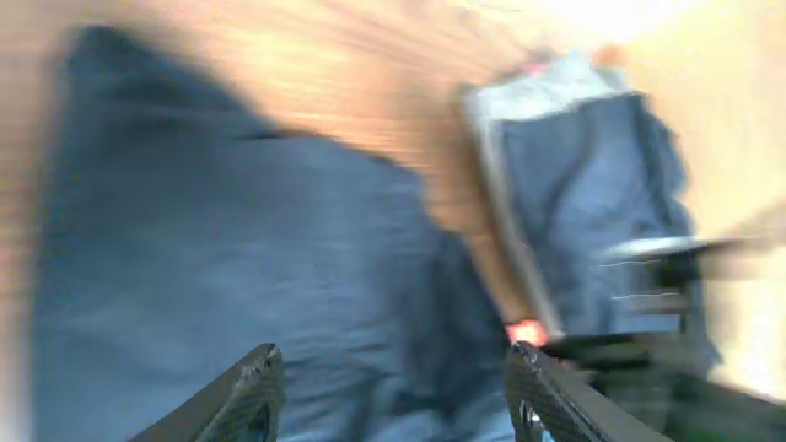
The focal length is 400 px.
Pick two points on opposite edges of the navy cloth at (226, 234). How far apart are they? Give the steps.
Physical size ≈ 29.5 cm
Opposite edges: (42, 234), (450, 234)
Size in the image = 450 − 42 = 408 px
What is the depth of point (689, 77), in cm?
73.7
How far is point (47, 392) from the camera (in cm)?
19.0
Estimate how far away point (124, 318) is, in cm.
21.4
